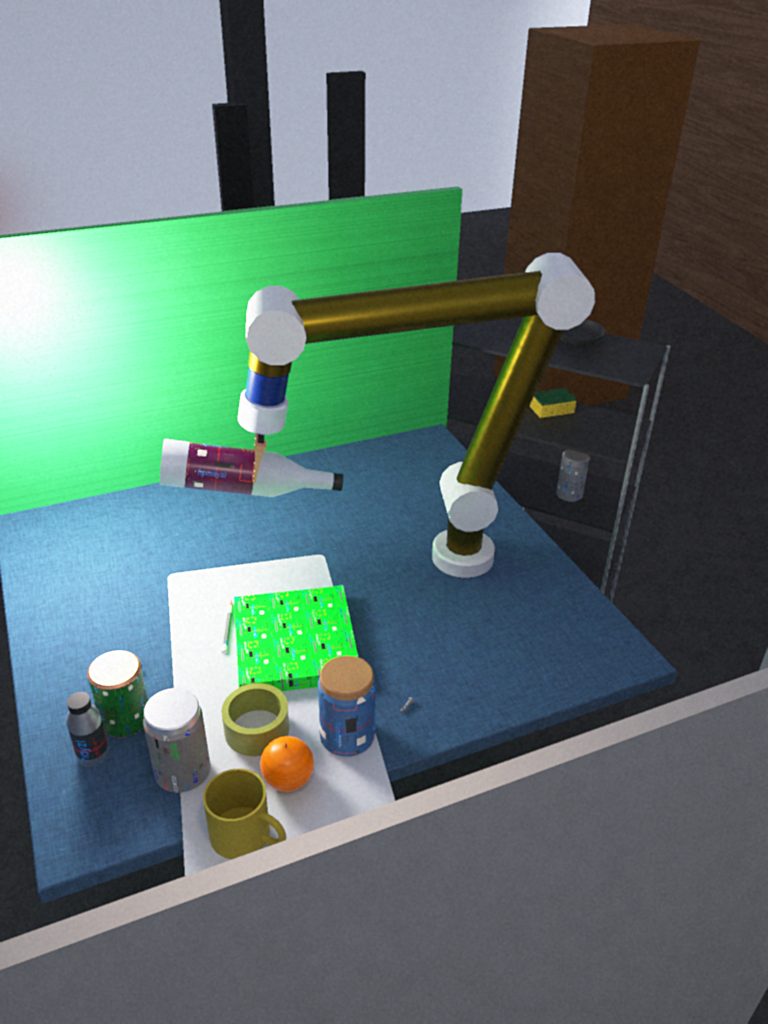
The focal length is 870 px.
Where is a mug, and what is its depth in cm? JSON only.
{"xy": [235, 803], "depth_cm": 117.3}
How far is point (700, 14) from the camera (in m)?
4.440
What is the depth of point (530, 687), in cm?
137.1
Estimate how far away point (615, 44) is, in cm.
294.4
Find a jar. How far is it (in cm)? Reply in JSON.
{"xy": [346, 706], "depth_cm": 118.7}
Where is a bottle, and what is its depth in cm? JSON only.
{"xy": [86, 730], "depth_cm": 119.1}
